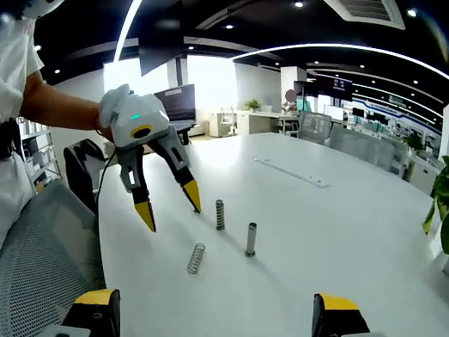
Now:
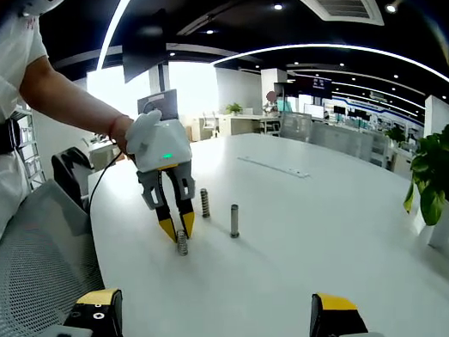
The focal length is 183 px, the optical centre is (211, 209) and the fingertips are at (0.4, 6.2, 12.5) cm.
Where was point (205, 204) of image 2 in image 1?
[220, 216]
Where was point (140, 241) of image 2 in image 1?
[147, 247]
